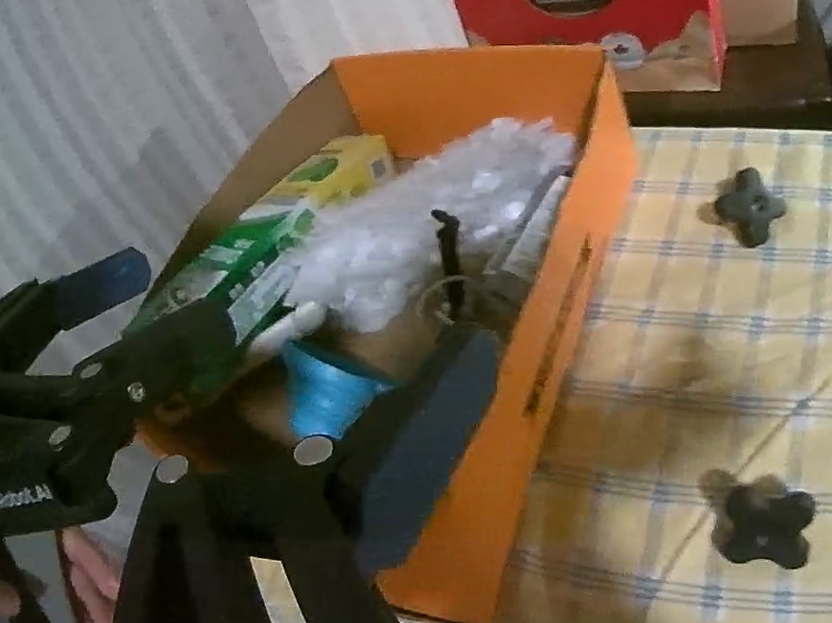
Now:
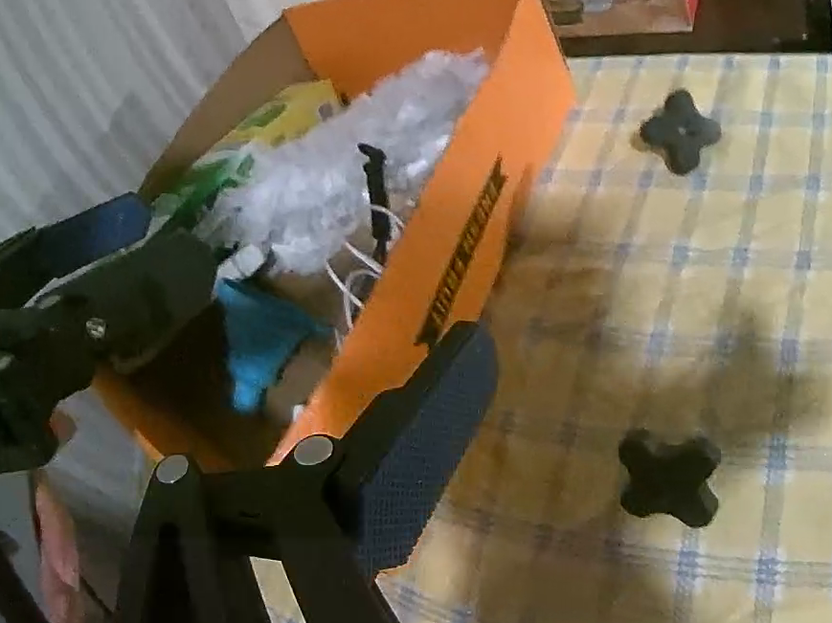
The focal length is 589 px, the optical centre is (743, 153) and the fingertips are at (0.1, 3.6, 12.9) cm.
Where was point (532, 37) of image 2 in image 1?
[606, 111]
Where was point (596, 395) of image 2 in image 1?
[688, 456]
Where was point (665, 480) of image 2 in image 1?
[767, 531]
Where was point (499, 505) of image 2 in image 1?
[594, 559]
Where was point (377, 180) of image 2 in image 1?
[450, 245]
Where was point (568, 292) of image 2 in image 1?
[651, 358]
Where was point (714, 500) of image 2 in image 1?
[807, 545]
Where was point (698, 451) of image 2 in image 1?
[797, 504]
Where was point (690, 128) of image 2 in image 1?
[761, 204]
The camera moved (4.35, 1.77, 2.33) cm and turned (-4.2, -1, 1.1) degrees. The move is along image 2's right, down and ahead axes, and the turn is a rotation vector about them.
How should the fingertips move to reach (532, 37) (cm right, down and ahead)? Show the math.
Match in image 1: (606, 111)
Lens distortion: too large to triangulate
Depth ≈ 29.1 cm
Right of the camera ≈ -11.1 cm
Down from the camera ≈ -6.1 cm
From the fingertips = (right, down, depth) - fingertips = (-11.1, -6.1, 29.1) - (0.1, 3.6, 12.9) = (-11.2, -9.7, 16.2) cm
Would the fingertips close on that exact spot? no
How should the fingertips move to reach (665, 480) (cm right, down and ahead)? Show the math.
Match in image 1: (767, 531)
Lens distortion: too large to triangulate
Depth ≈ 18.8 cm
Right of the camera ≈ -2.8 cm
Down from the camera ≈ 11.9 cm
From the fingertips = (right, down, depth) - fingertips = (-2.8, 11.9, 18.8) - (0.1, 3.6, 12.9) = (-2.9, 8.3, 5.9) cm
Would the fingertips close on that exact spot? no
